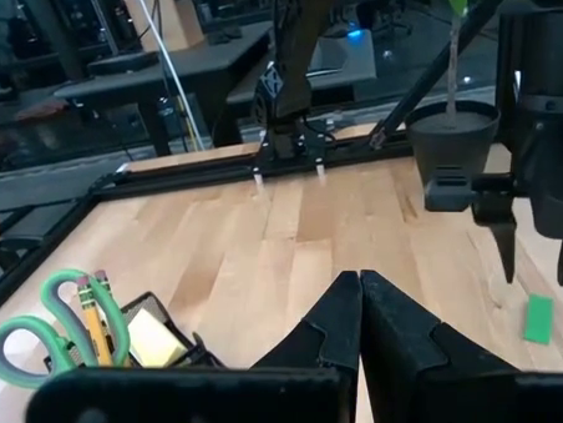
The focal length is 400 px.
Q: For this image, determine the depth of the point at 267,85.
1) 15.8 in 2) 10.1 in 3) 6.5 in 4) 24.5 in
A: 4)
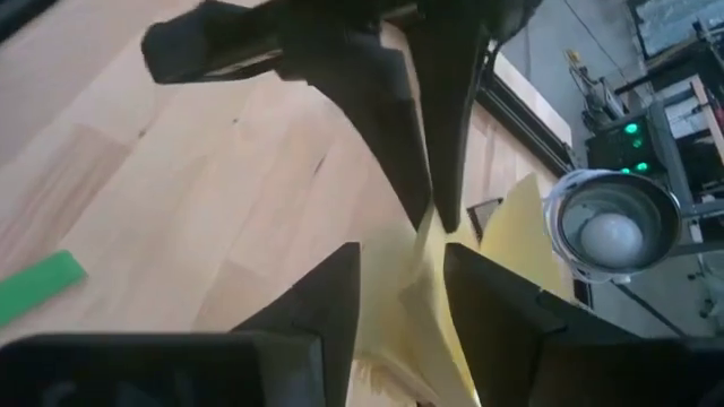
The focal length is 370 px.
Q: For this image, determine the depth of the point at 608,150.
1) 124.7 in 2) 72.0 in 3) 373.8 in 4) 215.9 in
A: 1)
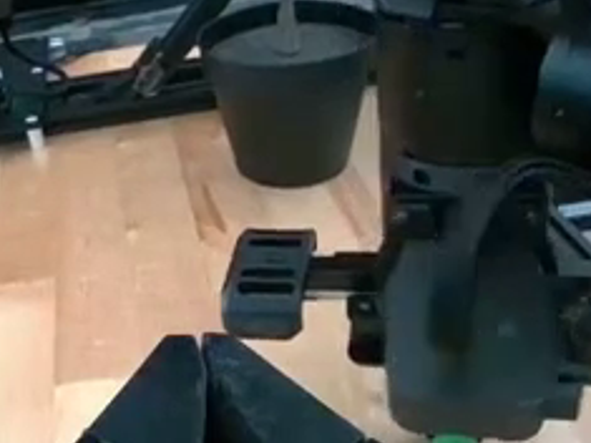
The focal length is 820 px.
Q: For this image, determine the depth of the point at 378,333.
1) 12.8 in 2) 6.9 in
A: 1)
